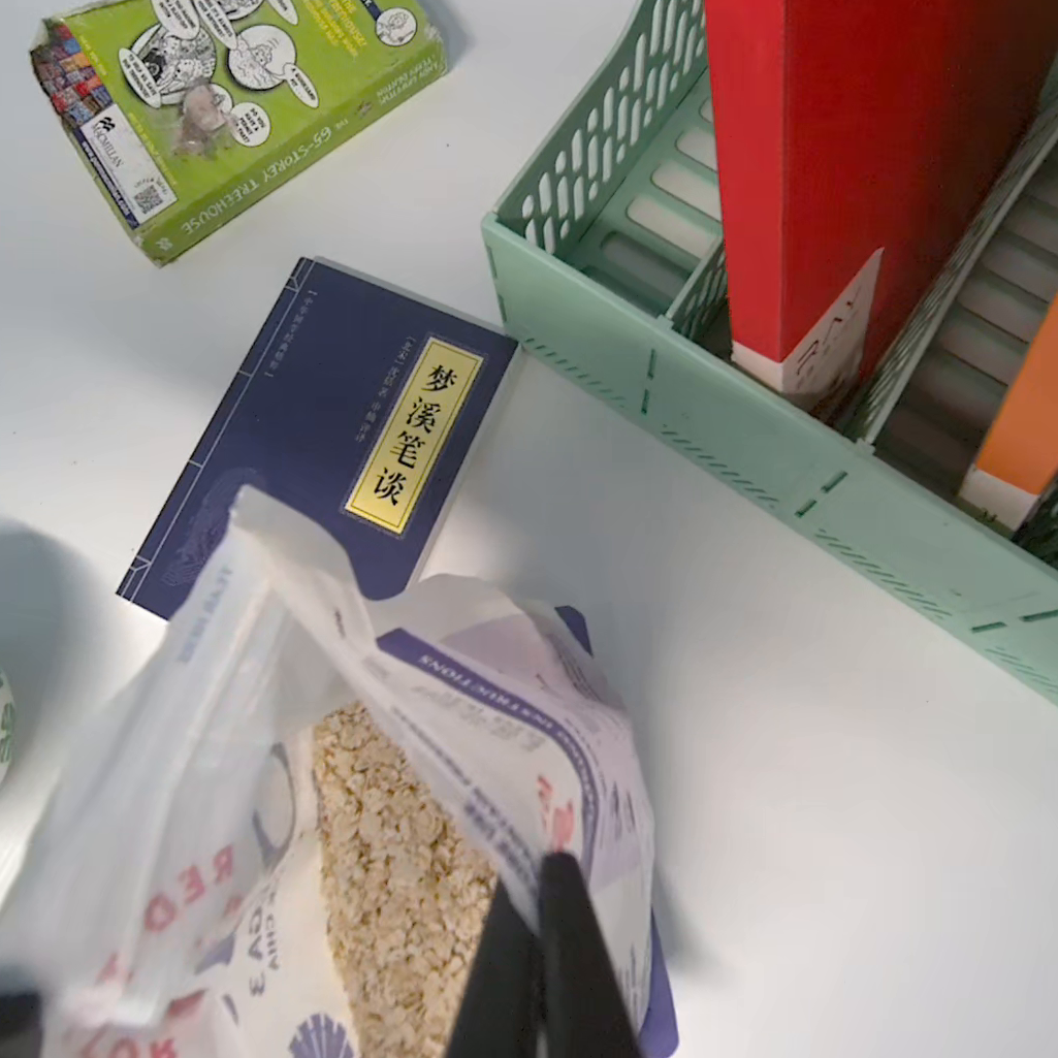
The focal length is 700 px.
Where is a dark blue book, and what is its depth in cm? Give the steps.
Location: (358, 398)
Endpoints: (215, 413), (433, 531)
Apparent size = √((433 − 215)² + (531 − 413)²) = 248 px
Physical size ≈ 13.1 cm
Distance from the camera = focal length × physical size / apparent size = 700 × 13.1 / 248 = 37.0 cm
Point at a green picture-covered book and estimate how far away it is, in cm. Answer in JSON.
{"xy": [214, 76], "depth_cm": 38.3}
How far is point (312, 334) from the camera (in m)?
0.367
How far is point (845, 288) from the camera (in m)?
0.245
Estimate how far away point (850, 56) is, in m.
0.167
